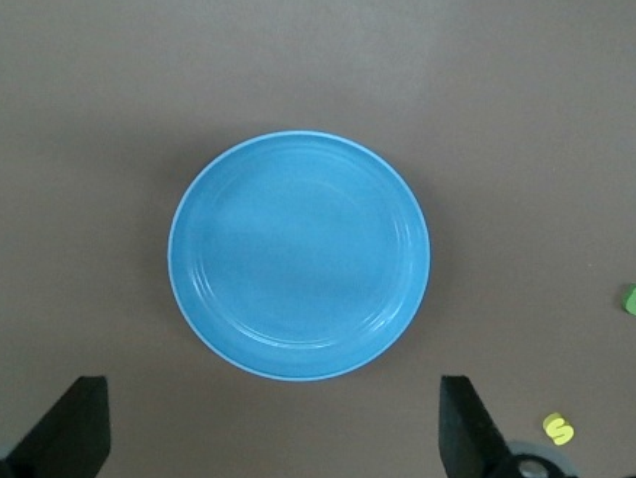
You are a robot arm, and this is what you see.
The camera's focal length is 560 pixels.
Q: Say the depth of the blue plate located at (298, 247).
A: ~44.4cm
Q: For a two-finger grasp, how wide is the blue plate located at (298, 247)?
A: ~19.6cm
